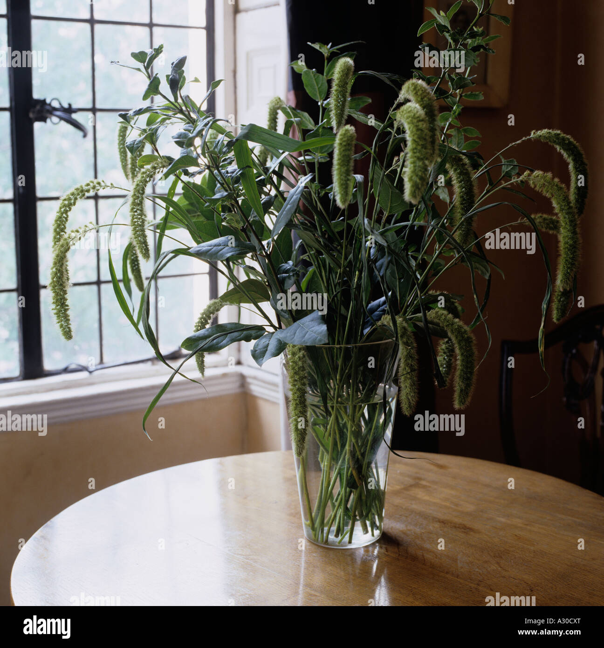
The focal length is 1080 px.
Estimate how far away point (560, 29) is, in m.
2.588
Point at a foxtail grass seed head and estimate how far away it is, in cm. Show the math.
Position in the image: (564, 231)
Endpoints: (550, 173), (558, 320)
Size in pixels = √((558 - 550)² + (320 - 173)²) = 147 px
True size ≈ 17.6 cm
Depth = focal length × true size / size in pixels = 1080 × 17.6 / 147 = 129.3 cm
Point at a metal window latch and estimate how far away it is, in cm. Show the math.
Position in the image: (55, 112)
Endpoints: (31, 106), (87, 129)
Size in pixels = √((87 - 31)² + (129 - 106)²) = 61 px
True size ≈ 13.1 cm
Depth = focal length × true size / size in pixels = 1080 × 13.1 / 61 = 231.9 cm
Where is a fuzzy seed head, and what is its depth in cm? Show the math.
Position in the image: (298, 397)
Endpoints: (297, 345), (299, 455)
Size in pixels = √((299 - 297)² + (455 - 345)²) = 110 px
True size ≈ 12.8 cm
Depth = focal length × true size / size in pixels = 1080 × 12.8 / 110 = 125.7 cm
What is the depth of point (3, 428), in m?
2.193
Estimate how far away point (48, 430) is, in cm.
226.6
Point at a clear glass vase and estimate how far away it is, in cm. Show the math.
Position in the image: (343, 438)
Endpoints: (339, 548), (345, 345)
Size in pixels = √((345 - 339)² + (548 - 345)²) = 203 px
True size ≈ 25.6 cm
Depth = focal length × true size / size in pixels = 1080 × 25.6 / 203 = 136.2 cm
